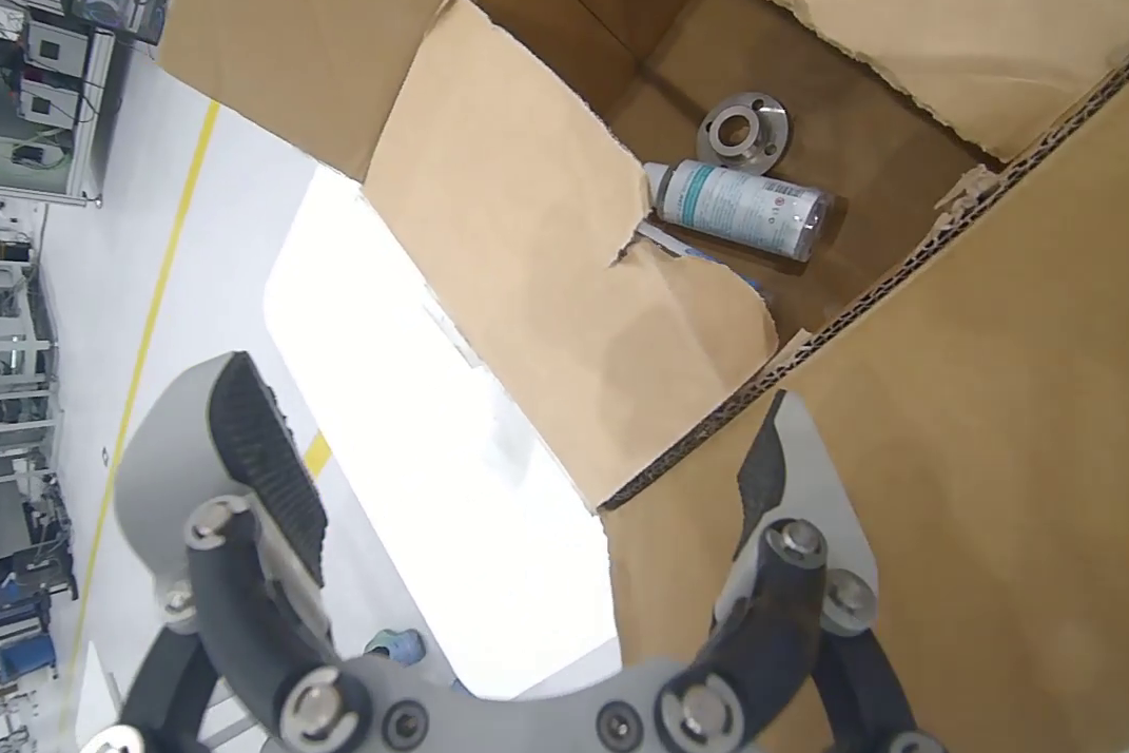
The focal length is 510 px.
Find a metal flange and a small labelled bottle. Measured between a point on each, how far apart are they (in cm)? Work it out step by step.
Metal flange: at (745, 128), depth ~ 31.7 cm
Small labelled bottle: at (741, 208), depth ~ 28.9 cm
Gap across the image ~ 6.3 cm
Depth gap = 31.7 - 28.9 = 2.8 cm
Distance = sqrt(gap across the image**2 + depth gap**2) = sqrt(6.3**2 + 2.8**2) = 6.9 cm
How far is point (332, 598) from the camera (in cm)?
173.8
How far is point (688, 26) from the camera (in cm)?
33.2
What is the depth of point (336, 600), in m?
1.724
